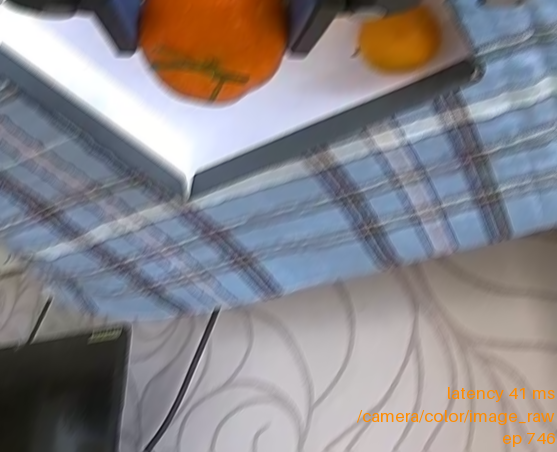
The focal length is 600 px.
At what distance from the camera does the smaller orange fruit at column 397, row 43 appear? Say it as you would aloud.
twenty-five centimetres

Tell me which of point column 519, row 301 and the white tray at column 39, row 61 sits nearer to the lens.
the white tray at column 39, row 61

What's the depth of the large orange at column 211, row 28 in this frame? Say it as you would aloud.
thirteen centimetres

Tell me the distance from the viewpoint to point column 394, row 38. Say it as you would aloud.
twenty-five centimetres

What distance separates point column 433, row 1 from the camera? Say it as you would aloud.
twenty-five centimetres

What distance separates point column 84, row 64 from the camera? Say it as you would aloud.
twenty-eight centimetres

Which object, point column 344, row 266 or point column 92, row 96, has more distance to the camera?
point column 344, row 266

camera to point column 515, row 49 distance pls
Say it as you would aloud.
twenty-nine centimetres

